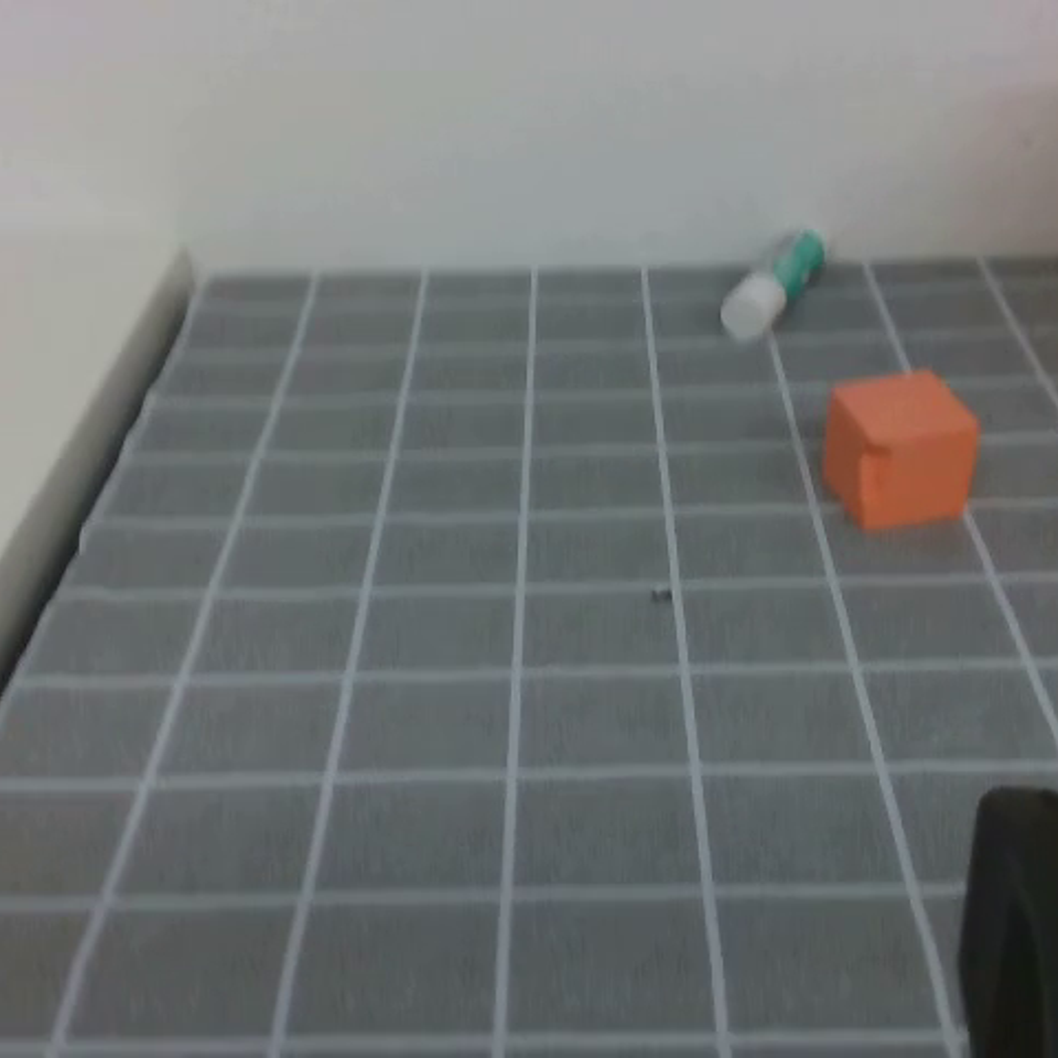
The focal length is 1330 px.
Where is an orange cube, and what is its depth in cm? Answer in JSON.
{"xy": [902, 439], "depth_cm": 42.3}
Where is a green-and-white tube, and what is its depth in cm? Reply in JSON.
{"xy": [754, 303], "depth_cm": 53.5}
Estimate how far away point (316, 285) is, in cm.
59.5
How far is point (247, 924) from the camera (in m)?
0.322
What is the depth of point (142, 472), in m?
0.481
